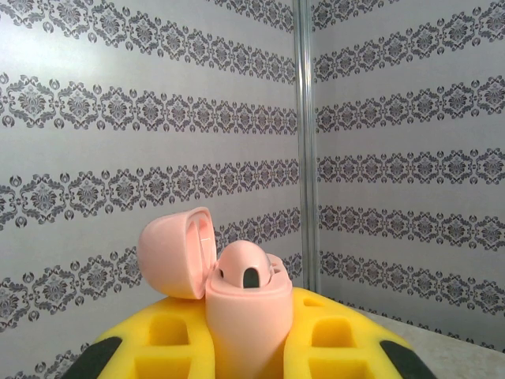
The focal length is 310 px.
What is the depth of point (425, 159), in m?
0.677
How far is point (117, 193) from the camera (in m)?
0.515
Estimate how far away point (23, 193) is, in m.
0.421
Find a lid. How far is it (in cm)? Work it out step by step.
Position in the image: (176, 250)
Opposite edges: (171, 215), (184, 297)
Size in pixels = sqrt((184 - 171)^2 + (297 - 215)^2) = 83 px
True size ≈ 2.0 cm
Depth = focal length * true size / size in pixels = 310 * 2.0 / 83 = 7.5 cm
